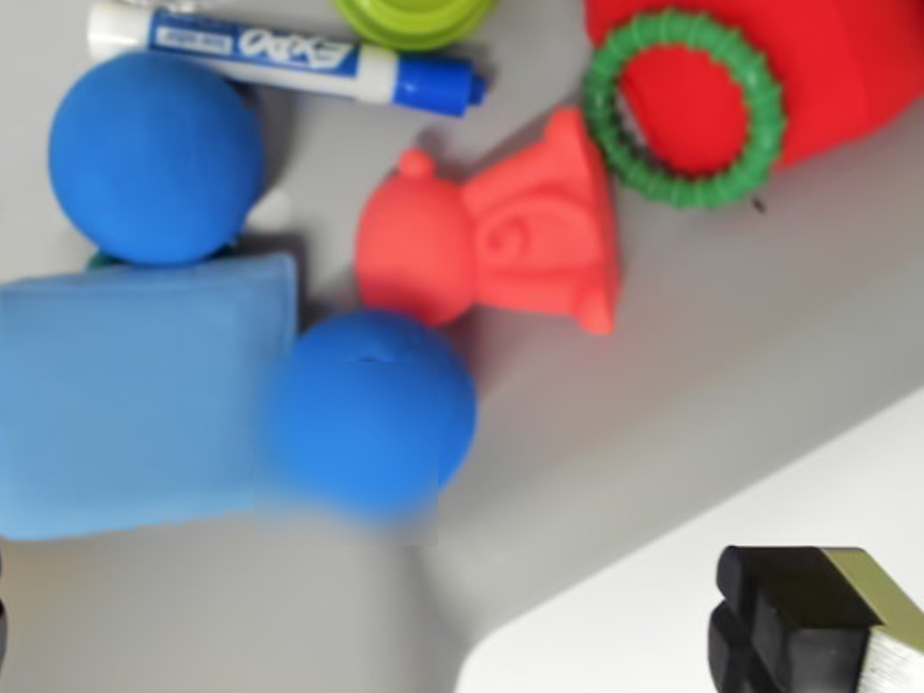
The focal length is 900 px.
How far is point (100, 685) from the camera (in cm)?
27.9
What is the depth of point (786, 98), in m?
0.252
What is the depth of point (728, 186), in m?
0.268
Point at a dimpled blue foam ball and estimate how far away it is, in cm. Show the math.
Location: (153, 139)
Opposite edges: (57, 112), (249, 208)
Size in the image = sqrt((249 - 57)**2 + (208 - 112)**2) = 215 px
True size ~ 5.9 cm
Depth = focal length * true size / size in the image = 900 * 5.9 / 215 = 24.7 cm
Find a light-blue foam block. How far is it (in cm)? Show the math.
Location: (117, 378)
Opposite edges: (127, 268), (147, 523)
Size in the image = sqrt((147 - 127)**2 + (523 - 268)**2) = 256 px
True size ~ 7.5 cm
Depth = focal length * true size / size in the image = 900 * 7.5 / 256 = 26.4 cm
